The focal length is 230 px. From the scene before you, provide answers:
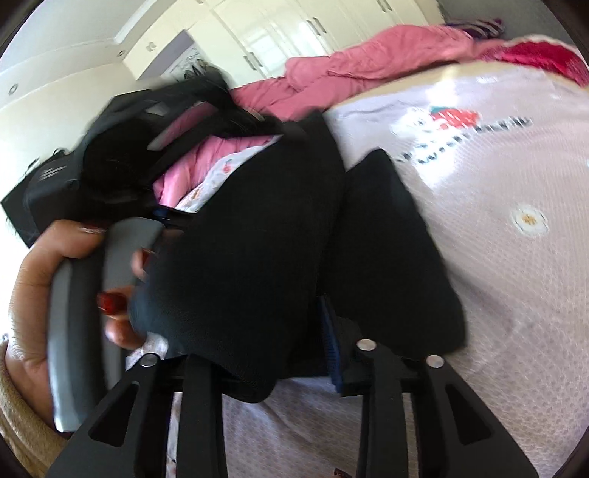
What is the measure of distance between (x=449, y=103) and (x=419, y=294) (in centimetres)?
37.0

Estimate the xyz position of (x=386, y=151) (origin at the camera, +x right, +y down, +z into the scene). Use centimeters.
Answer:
(12.6, -12.0, 28.3)

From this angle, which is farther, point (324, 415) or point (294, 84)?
point (294, 84)

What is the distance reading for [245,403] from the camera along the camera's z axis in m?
0.13

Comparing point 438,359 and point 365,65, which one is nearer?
point 438,359

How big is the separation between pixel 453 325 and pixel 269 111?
1032 millimetres

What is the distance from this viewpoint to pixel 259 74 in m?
2.06

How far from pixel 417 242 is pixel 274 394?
0.13 meters

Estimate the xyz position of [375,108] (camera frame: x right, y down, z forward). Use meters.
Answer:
(0.180, -0.288, 0.431)

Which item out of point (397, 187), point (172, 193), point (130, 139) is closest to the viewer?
point (130, 139)

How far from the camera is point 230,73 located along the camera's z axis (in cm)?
205.2

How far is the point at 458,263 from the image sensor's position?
122 mm

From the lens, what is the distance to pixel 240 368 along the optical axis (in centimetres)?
6.7

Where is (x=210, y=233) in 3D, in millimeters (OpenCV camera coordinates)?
(-35, -2, 91)

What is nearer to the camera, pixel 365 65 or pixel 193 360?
pixel 193 360

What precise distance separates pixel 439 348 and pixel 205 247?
11.6cm

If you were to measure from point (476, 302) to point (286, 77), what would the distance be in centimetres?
132.1

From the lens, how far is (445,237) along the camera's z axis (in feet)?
0.47

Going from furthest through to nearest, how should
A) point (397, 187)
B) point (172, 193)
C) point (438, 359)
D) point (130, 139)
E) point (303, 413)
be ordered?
point (172, 193) > point (397, 187) > point (303, 413) > point (130, 139) > point (438, 359)

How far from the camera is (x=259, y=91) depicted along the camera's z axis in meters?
0.99

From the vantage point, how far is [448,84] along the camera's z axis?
14.16 inches

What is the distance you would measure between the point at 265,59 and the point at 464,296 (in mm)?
2720

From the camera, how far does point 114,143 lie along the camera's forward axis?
79mm
